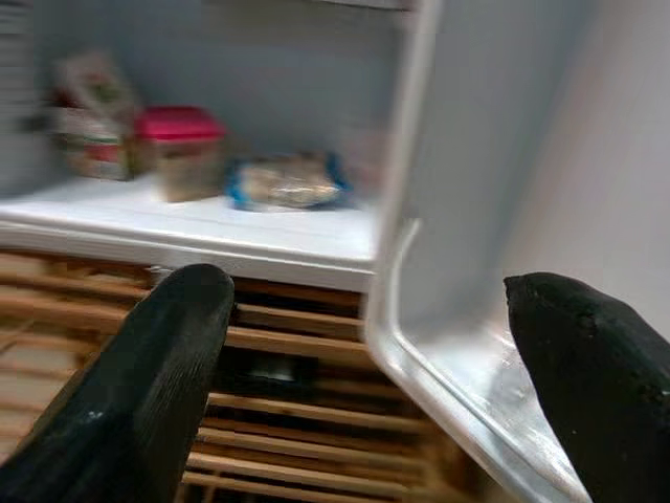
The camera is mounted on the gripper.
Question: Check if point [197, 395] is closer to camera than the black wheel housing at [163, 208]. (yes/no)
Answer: The camera can't see the black wheel housing from here.

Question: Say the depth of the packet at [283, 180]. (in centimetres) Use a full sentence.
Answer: The distance from the camera to the packet at [283, 180] is 43.5 cm.

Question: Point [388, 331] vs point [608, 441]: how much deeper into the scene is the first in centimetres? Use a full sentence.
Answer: Point [388, 331] is farther from the camera than point [608, 441] by 13.6 cm.

